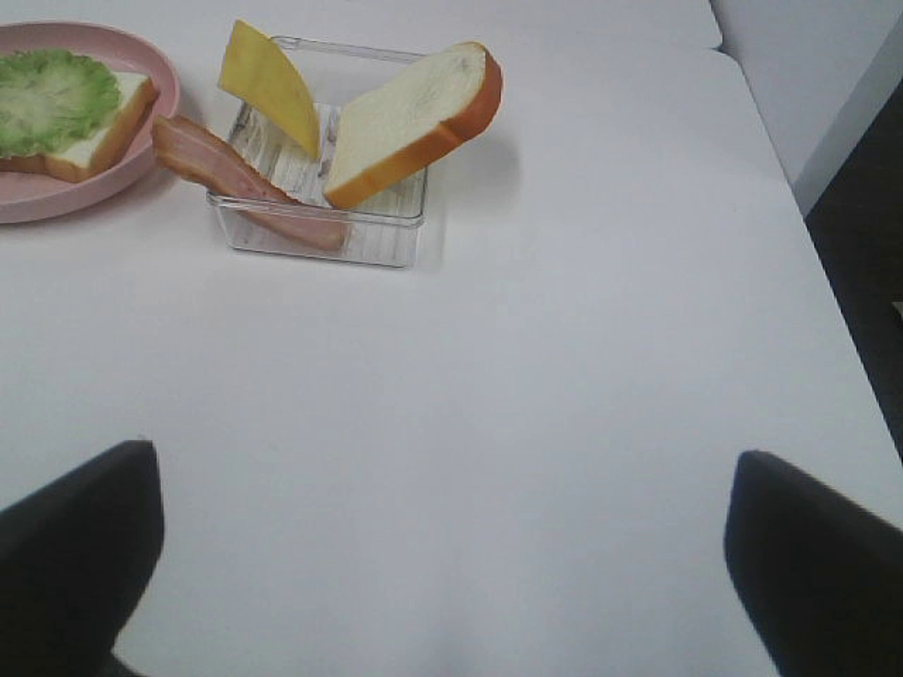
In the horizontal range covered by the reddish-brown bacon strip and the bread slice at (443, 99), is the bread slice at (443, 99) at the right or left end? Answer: Right.
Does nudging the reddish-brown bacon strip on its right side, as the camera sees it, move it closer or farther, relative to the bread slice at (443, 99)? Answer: Farther.
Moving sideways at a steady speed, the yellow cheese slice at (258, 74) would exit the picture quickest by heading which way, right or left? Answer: Left.
